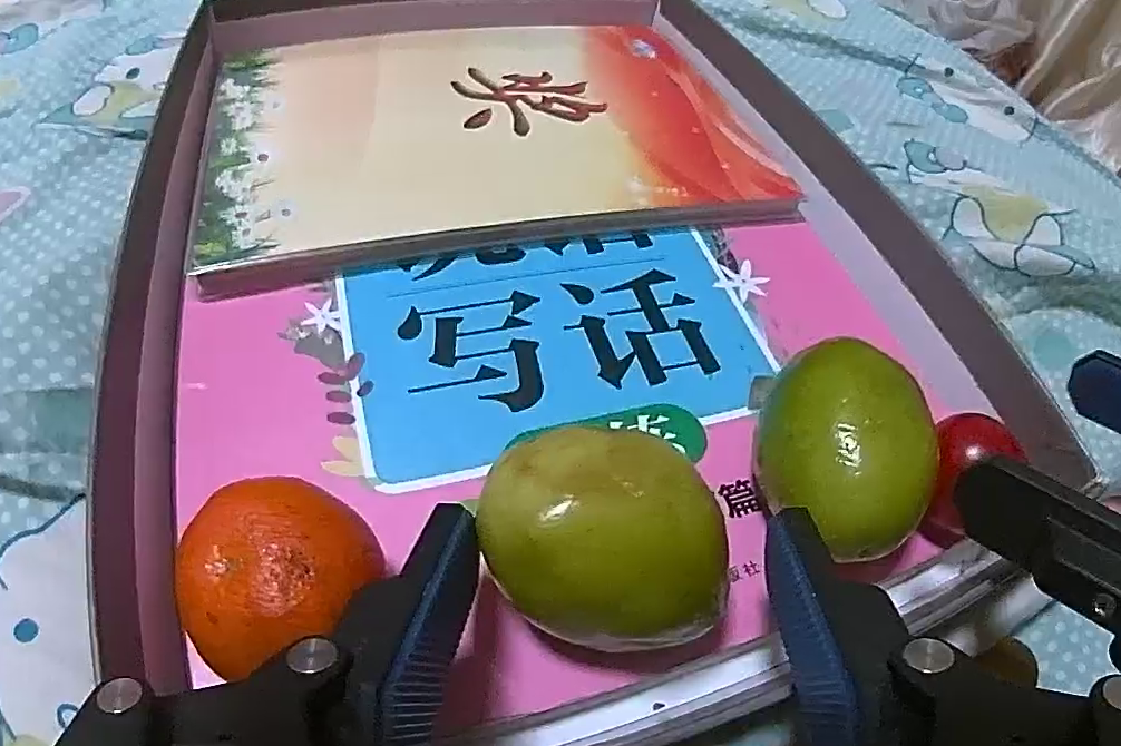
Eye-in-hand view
### If this photo were rotated 360 degrees, which side would the shallow box tray at (136,308) be on, right or left?
Left

### Would cropping away the left half of the photo leave the part of the shallow box tray at (136,308) in it?
No

